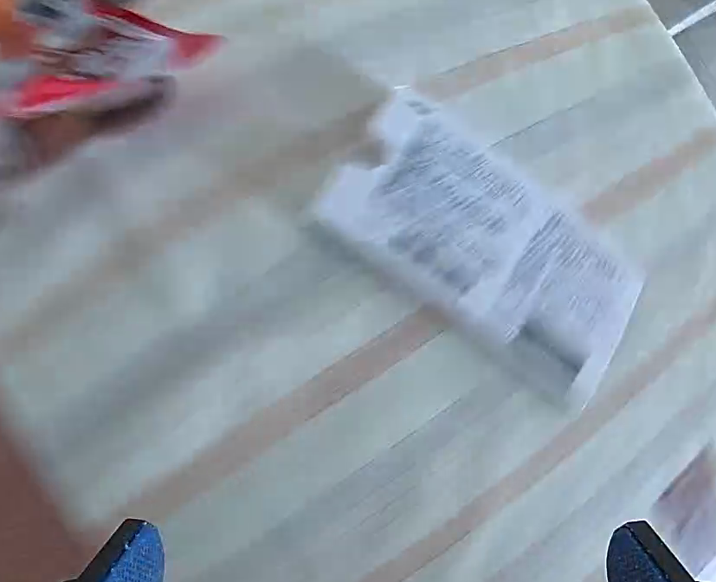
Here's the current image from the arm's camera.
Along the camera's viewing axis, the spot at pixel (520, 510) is 10.3 in out.
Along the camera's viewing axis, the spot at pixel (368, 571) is 9.4 in out.
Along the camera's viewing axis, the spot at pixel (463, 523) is 10.0 in out.
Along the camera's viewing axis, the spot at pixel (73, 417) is 8.5 in out.
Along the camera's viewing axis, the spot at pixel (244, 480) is 9.1 in out.
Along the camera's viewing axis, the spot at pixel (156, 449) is 8.8 in out.
